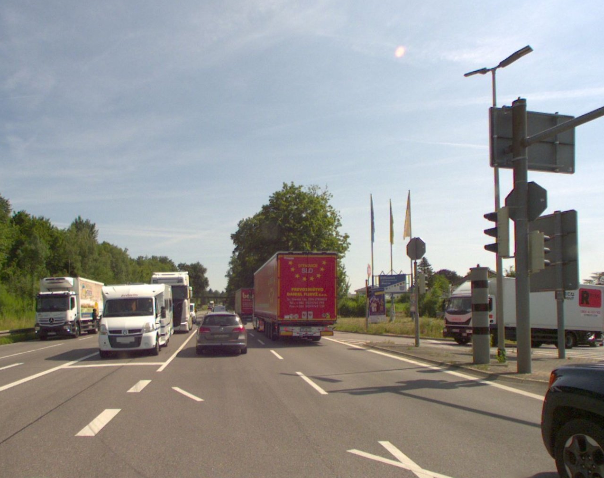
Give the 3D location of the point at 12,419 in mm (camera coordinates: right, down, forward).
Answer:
(-4255, 2590, 5882)

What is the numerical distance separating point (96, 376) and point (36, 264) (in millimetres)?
41424

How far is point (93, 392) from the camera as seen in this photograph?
799cm

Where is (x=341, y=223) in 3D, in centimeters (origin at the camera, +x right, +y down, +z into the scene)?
(488, -188, 6613)

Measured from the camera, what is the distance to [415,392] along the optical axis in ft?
28.5

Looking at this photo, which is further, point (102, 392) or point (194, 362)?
point (194, 362)

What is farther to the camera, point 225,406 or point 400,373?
point 400,373

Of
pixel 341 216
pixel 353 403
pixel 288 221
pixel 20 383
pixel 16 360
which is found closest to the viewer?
pixel 353 403

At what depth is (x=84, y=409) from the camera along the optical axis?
642 cm

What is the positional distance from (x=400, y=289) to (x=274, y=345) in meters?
24.2

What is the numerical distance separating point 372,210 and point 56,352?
31.5 metres

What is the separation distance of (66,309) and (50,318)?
110 cm

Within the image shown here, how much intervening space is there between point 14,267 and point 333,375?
5037cm

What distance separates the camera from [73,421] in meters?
5.72

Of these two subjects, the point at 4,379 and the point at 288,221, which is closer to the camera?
the point at 4,379

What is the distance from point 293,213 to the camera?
57819 millimetres

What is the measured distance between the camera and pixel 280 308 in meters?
19.2

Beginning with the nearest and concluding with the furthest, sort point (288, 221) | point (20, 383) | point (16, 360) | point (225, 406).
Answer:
1. point (225, 406)
2. point (20, 383)
3. point (16, 360)
4. point (288, 221)

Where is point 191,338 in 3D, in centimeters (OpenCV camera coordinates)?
(-606, 531, 2402)

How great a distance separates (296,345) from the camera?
19.8 m

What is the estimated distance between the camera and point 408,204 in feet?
142

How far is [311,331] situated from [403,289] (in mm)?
23989

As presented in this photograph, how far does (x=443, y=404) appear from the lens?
765cm
